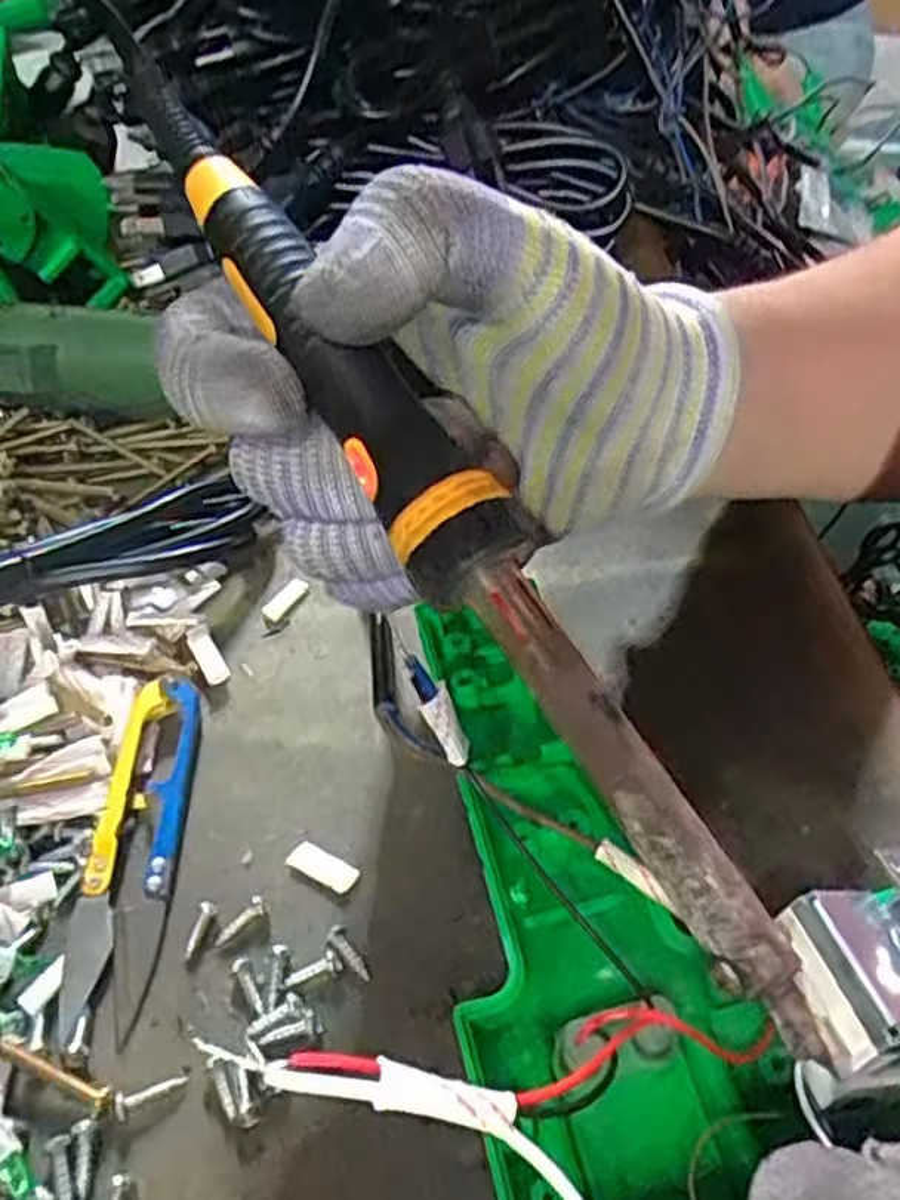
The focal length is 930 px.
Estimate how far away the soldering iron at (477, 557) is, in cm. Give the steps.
Opposite edges: (131, 59), (823, 1055)
Actual size across the view: about 24.6 cm
Size in pixels = sqrt((823 - 131)^2 + (1055 - 59)^2) = 1213 px
Depth = focal length * actual size / size in pixels = 930 * 24.6 / 1213 = 18.9 cm
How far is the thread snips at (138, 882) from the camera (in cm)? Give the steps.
Opposite edges: (191, 681), (117, 1045)
Actual size across the view: about 9.7 cm
Size in pixels = sqrt((191 - 117)^2 + (1045 - 681)^2) = 371 px
Depth = focal length * actual size / size in pixels = 930 * 9.7 / 371 = 24.3 cm
